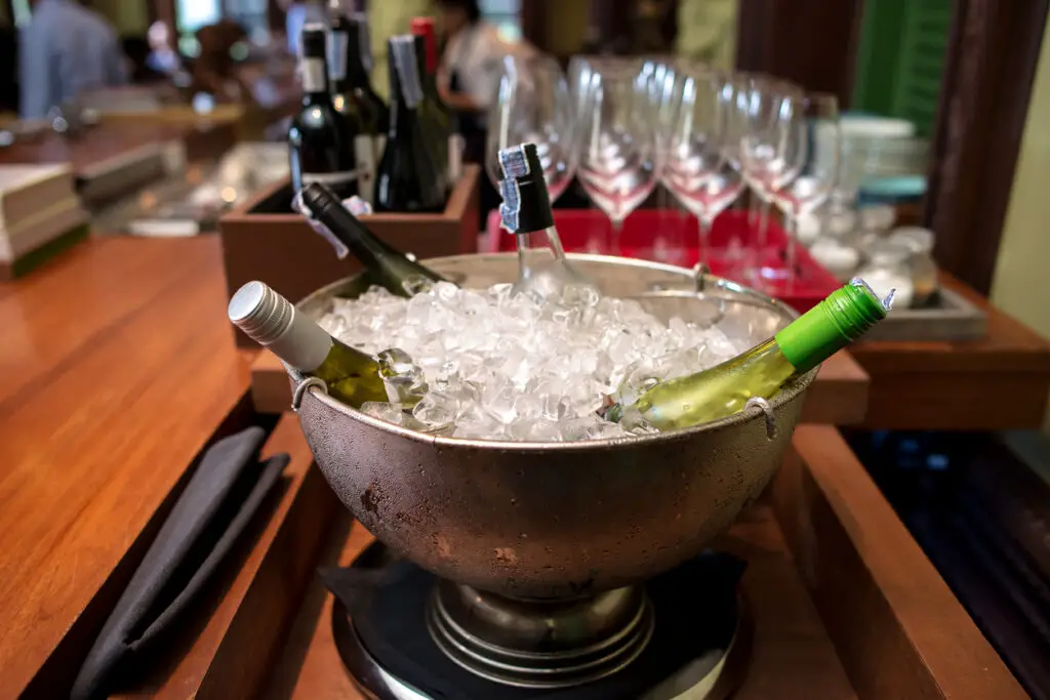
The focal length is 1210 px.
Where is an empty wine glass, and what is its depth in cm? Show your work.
Location: (700, 152)
Endpoints: (696, 71), (709, 265)
Size in pixels = sqrt((709 - 696)^2 + (265 - 71)^2) = 194 px
Physical size: about 22.4 cm
Depth = focal length * physical size / size in pixels = 1210 * 22.4 / 194 = 139.7 cm
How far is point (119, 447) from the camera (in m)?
1.059
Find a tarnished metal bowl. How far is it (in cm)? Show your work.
Location: (557, 481)
Endpoints: (342, 497), (796, 418)
Size in pixels = sqrt((796 - 342)^2 + (497 - 418)^2) = 461 px
Physical size: about 31.4 cm
Depth = focal length * physical size / size in pixels = 1210 * 31.4 / 461 = 82.4 cm
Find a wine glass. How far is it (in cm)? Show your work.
Location: (769, 145)
Endpoints: (764, 275), (771, 82)
Size in pixels = sqrt((771 - 764)^2 + (275 - 82)^2) = 193 px
Physical size: about 21.8 cm
Depth = focal length * physical size / size in pixels = 1210 * 21.8 / 193 = 136.7 cm
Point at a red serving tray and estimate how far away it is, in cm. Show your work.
Location: (685, 247)
Endpoints: (489, 215), (839, 281)
Size in pixels = sqrt((839 - 489)^2 + (281 - 215)^2) = 356 px
Physical size: about 44.6 cm
Depth = focal length * physical size / size in pixels = 1210 * 44.6 / 356 = 151.6 cm
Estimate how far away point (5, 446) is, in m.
1.055
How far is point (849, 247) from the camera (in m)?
1.470
